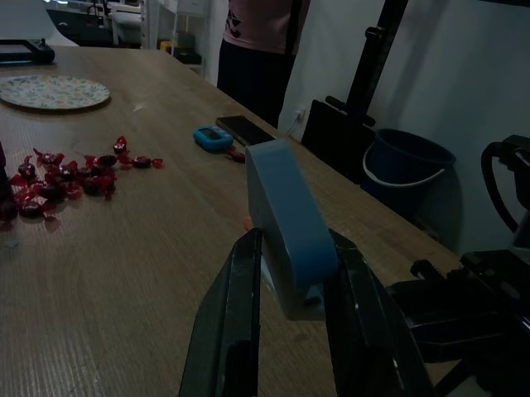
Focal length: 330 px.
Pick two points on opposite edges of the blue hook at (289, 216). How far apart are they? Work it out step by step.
True size ~ 5.8 cm
Endpoints: (272, 140), (312, 319)
Size in pixels = sqrt((312 - 272)**2 + (319 - 140)**2) = 183 px
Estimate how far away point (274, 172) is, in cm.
9.3
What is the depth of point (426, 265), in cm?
25.5
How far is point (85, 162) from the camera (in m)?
0.465
